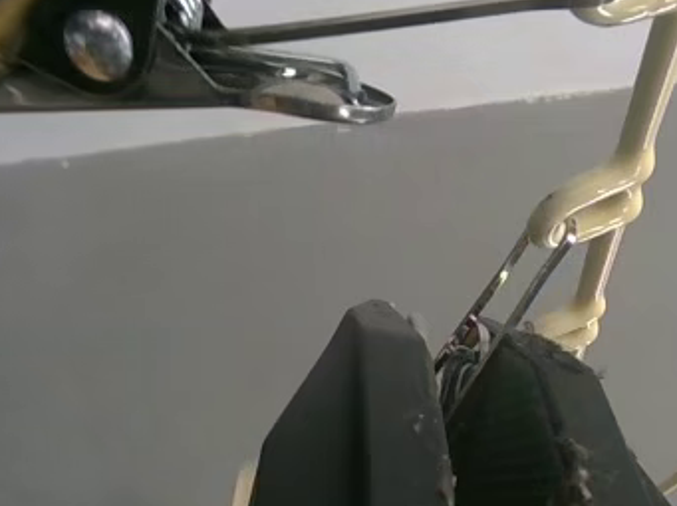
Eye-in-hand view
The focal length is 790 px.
[request] Could you tell me how far apart the point at (590, 491) and the point at (435, 425) really are? Reply in plain English.
[reply] It comes to 0.6 inches.
[request] Could you tell me how far apart the point at (425, 455) and the point at (465, 374) really are? Reply in plain English.
[reply] It comes to 1.0 inches.
[request] Could you tell me how far apart the point at (483, 364) and the point at (378, 328) really are? Reply in plain English.
[reply] It comes to 0.6 inches.
[request] is the point at (425, 455) closer than 1 inch to the camera
[reply] No
[request] So which is further, the point at (465, 374) or the point at (435, 425)? Reply in plain English.
[reply] It's the point at (465, 374).
[request] How far away from the viewer does the point at (386, 407) sit? Reply in plain English.
[reply] The camera is 2.7 inches from the point at (386, 407).
